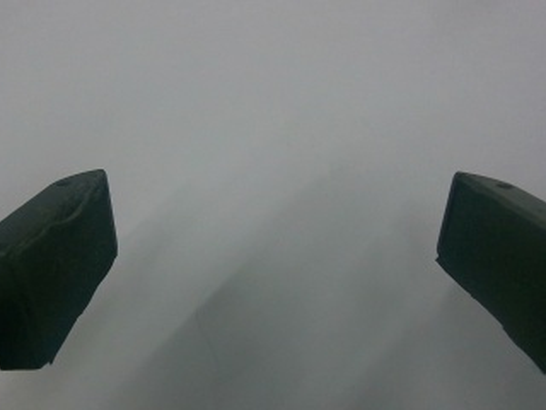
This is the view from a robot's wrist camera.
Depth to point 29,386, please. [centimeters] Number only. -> 10.4
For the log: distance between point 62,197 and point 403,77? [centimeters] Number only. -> 13.6
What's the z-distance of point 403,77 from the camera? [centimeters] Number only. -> 15.4
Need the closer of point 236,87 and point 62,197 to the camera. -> point 62,197
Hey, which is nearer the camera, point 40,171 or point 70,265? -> point 70,265
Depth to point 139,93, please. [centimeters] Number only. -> 16.9
